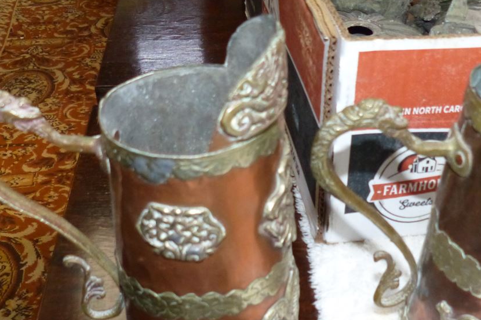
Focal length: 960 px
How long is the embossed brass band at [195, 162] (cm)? 11.9 centimeters
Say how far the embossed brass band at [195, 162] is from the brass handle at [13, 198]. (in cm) 16.7 centimeters
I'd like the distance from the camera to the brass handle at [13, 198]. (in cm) 74.6 centimeters
